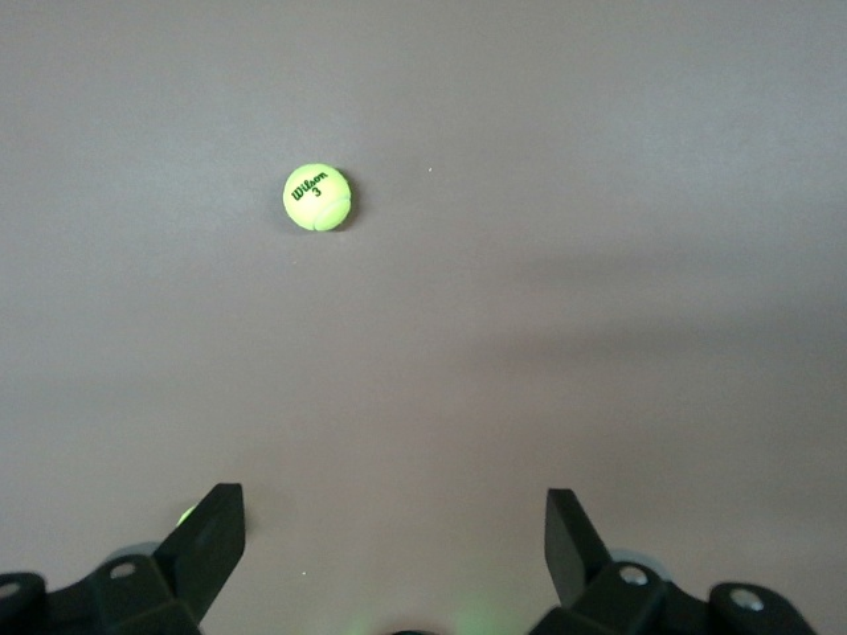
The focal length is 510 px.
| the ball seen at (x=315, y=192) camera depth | 20 inches. |
